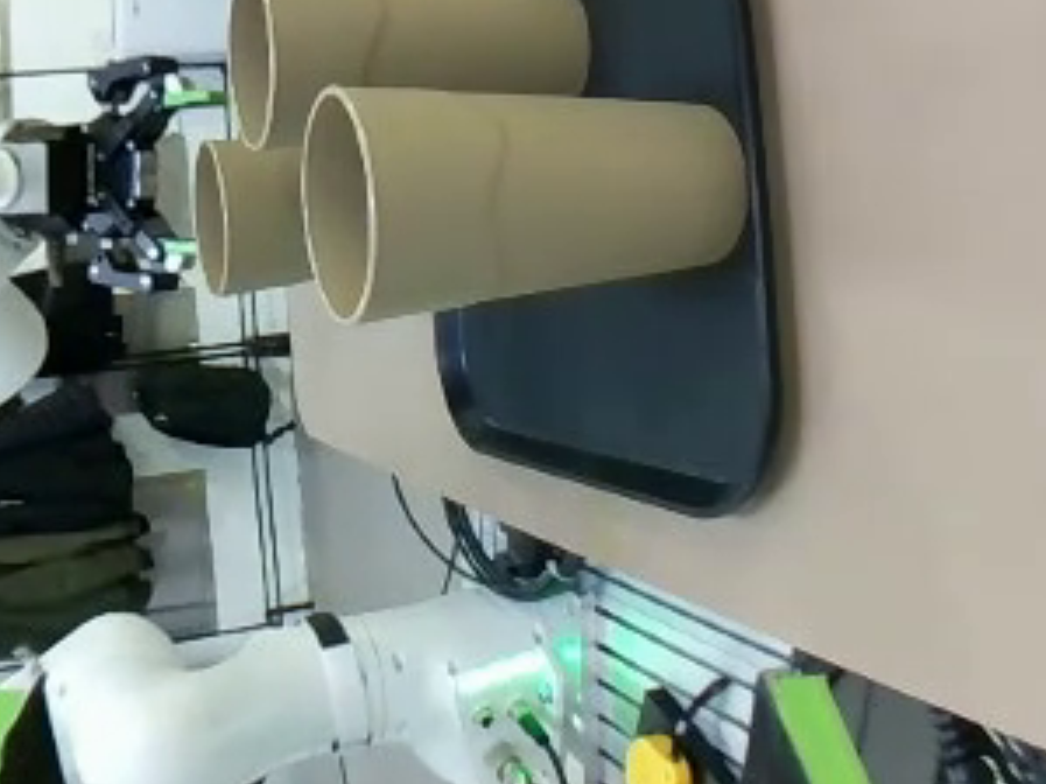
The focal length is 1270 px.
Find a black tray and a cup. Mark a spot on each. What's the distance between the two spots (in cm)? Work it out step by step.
Black tray: at (638, 386), depth ≈ 57.6 cm
Cup: at (446, 201), depth ≈ 42.7 cm
Offset across the image ≈ 11.8 cm
Depth offset = 57.6 - 42.7 = 14.9 cm
Distance = √(offset across the image² + depth offset²) = √(11.8² + 14.9²) = 19.0 cm
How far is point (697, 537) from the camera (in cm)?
54.0
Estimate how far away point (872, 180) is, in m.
0.410
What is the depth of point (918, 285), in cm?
39.5
